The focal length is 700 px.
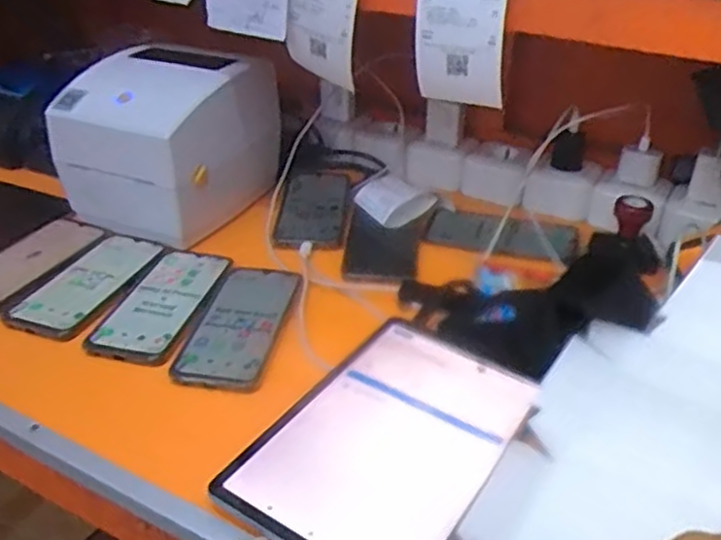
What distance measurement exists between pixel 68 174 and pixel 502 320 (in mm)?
499

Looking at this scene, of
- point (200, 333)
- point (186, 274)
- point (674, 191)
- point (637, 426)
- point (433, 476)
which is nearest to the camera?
point (433, 476)

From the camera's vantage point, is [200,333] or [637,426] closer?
[637,426]

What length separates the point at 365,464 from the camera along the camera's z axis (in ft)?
1.66

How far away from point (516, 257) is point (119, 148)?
0.44 m

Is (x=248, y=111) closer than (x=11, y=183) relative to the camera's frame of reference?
Yes

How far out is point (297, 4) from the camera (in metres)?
0.67

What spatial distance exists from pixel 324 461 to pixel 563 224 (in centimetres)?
44.6

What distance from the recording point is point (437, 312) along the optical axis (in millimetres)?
640

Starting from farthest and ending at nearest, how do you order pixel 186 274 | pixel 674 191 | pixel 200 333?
pixel 674 191, pixel 186 274, pixel 200 333

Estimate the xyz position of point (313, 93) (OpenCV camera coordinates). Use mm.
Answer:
(-61, -227, 896)

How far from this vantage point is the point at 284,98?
85.8 centimetres

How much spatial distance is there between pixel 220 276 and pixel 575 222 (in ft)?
1.38

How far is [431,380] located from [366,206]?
27.0 centimetres

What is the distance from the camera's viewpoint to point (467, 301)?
25.60 inches

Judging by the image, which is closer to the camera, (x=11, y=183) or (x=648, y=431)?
(x=648, y=431)

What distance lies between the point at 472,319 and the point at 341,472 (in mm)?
207

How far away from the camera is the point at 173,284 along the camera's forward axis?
0.69m

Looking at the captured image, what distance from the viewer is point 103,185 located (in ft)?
2.51

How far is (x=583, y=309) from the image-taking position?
0.62 metres

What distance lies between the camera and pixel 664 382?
1.910 ft

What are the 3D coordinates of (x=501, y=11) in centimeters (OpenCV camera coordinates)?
(11.8, -21.7, 58.3)

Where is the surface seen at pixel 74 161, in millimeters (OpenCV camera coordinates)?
(-312, -118, 759)
